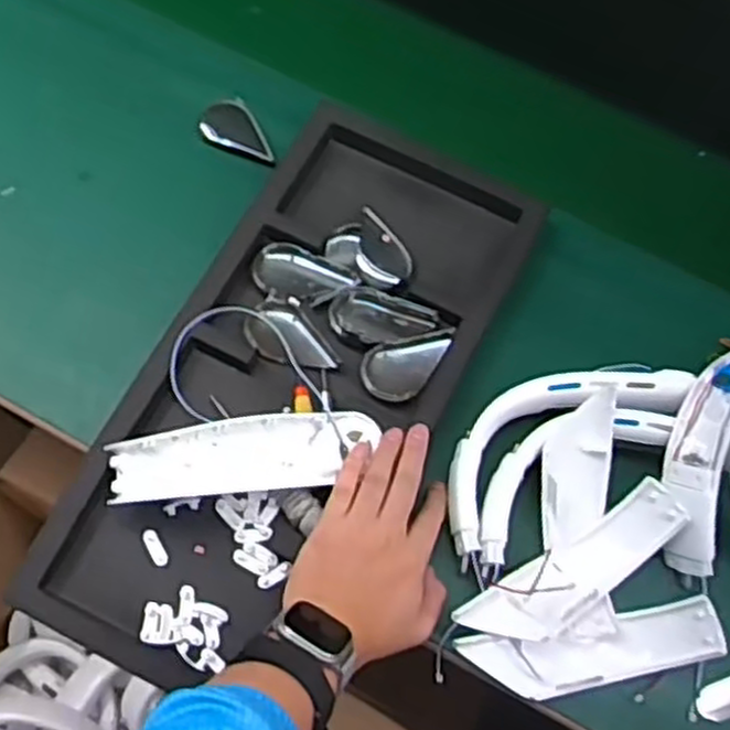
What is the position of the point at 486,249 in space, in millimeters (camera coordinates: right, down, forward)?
(104, -97, 743)

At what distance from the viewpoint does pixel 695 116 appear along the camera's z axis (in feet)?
4.510

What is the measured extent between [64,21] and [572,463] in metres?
0.635

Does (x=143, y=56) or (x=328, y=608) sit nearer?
(x=328, y=608)

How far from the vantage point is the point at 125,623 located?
62.0cm

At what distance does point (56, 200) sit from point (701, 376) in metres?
0.573

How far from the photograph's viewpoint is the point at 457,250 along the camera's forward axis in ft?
2.452

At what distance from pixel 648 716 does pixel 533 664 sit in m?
0.096

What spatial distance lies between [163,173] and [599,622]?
537 millimetres

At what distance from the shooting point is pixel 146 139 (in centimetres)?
80.6

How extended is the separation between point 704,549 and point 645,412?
0.112 meters

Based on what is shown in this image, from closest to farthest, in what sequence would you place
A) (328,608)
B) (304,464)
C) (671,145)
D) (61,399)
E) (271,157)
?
(328,608) → (304,464) → (61,399) → (271,157) → (671,145)

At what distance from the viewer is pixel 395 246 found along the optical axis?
0.740 metres

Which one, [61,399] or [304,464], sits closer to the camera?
[304,464]

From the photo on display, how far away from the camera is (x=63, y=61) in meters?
0.830

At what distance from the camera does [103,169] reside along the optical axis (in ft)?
2.612

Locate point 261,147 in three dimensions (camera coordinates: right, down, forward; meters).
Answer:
(-0.093, -0.196, 0.793)

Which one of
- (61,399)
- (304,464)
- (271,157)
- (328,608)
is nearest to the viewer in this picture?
(328,608)

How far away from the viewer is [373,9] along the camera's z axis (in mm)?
1490

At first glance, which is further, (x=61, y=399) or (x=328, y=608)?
(x=61, y=399)

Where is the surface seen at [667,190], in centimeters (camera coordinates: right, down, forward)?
(41.3, -23.7, 120.0)

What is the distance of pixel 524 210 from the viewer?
76.0 centimetres

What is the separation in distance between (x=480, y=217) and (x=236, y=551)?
0.351 metres
